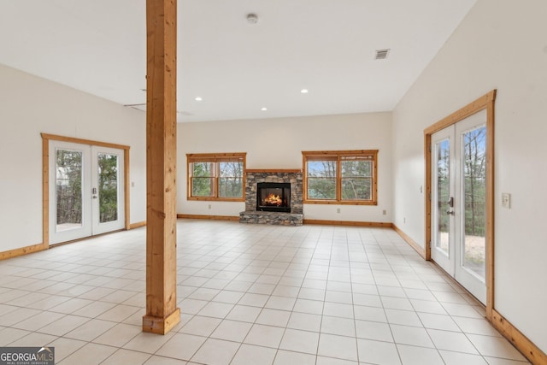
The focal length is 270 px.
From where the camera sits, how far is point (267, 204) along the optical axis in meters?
7.92

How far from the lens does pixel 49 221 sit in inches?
194

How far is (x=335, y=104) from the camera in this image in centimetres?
637

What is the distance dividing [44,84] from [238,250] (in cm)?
450

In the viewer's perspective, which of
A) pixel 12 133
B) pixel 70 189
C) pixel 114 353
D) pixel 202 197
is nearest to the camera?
pixel 114 353

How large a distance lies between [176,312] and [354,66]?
4076mm

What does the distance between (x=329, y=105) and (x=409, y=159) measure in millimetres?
2246

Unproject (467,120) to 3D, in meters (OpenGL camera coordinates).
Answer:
(2.16, 0.68, -3.00)

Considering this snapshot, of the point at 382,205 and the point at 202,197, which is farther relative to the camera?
the point at 202,197

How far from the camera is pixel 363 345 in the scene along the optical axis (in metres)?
2.10

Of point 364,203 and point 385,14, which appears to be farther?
point 364,203

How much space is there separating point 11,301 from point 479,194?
197 inches

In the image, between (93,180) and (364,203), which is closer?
(93,180)

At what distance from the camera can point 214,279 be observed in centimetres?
347

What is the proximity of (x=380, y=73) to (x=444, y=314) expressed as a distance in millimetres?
3630

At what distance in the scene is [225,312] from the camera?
2.61 m

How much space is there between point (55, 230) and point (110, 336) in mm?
3974

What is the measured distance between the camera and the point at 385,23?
3.09 m

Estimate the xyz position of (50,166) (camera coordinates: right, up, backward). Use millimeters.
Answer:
(-4088, 298, -4965)

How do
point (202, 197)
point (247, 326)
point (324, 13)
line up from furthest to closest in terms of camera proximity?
point (202, 197) → point (324, 13) → point (247, 326)

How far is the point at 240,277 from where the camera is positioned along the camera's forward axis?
3.53m

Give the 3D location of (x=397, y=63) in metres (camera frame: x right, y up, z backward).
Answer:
(1.89, 1.81, -4.12)

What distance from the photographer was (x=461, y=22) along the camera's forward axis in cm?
303
